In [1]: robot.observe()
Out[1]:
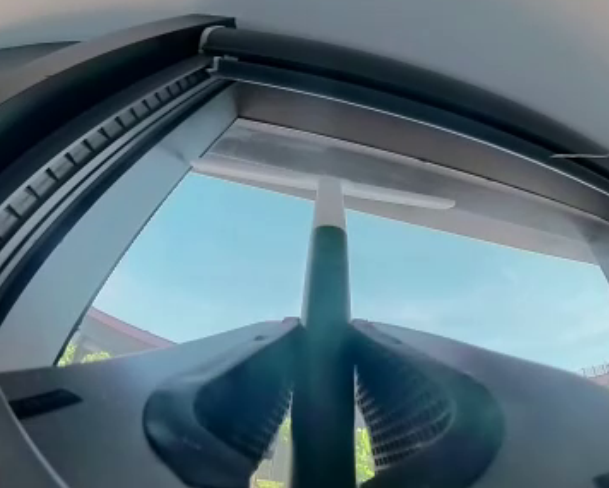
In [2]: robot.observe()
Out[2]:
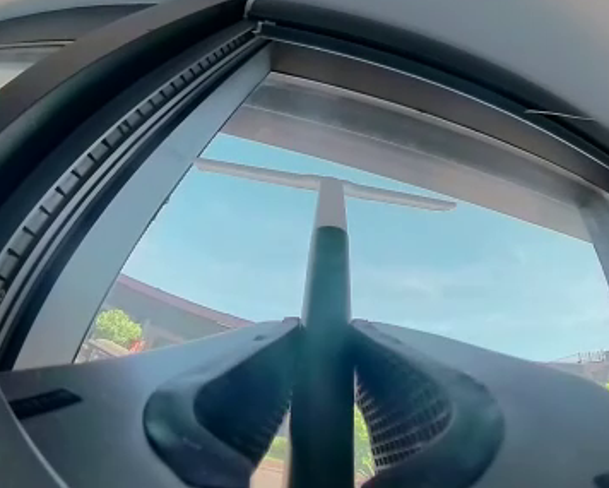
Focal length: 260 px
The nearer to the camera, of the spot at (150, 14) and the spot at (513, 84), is the spot at (150, 14).
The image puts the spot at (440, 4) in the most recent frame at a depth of 25.7 centimetres.
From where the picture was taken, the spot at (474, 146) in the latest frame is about 37.9 centimetres away.
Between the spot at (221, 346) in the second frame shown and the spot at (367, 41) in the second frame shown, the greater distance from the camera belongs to the spot at (367, 41) in the second frame shown.
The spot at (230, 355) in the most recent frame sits 8.4 centimetres from the camera.
